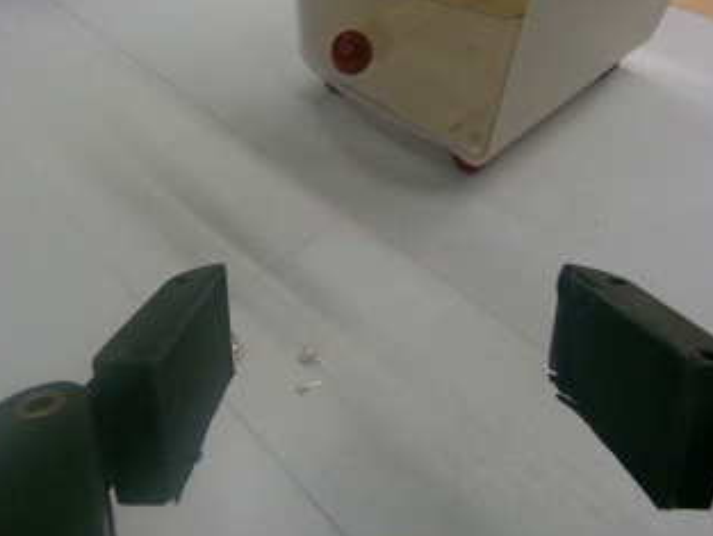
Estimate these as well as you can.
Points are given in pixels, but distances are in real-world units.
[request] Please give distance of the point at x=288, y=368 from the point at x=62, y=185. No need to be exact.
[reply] about 6 inches
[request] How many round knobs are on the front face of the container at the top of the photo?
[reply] There is one round knob on the front face.
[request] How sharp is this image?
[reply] Slightly soft and grainy.
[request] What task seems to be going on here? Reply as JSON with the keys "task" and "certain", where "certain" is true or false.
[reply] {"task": "reaching with an open gripper towards small shiny curved items on a white surface, perhaps to pick them up", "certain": false}
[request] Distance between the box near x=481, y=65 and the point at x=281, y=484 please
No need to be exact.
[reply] about 6 inches
